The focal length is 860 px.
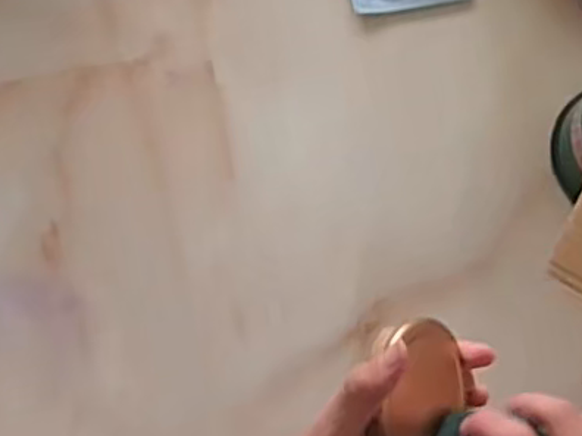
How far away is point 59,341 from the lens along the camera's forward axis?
74.8cm

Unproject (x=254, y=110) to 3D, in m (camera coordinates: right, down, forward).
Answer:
(-0.033, -0.103, 0.816)

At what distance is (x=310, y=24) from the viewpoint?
2.754 ft

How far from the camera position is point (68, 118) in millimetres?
816

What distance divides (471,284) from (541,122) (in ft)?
0.535

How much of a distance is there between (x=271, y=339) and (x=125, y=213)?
173 millimetres

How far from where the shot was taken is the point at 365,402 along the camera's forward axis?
0.420 m

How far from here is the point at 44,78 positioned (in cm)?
83.4

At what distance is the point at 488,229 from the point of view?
75.1 cm

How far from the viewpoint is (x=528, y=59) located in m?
0.792

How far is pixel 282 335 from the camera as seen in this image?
2.460 ft

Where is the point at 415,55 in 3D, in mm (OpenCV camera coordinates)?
(121, -159, 819)

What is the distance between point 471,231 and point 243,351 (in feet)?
0.734

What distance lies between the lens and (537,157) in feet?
2.505

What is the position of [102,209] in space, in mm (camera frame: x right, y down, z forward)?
(-169, -10, 782)
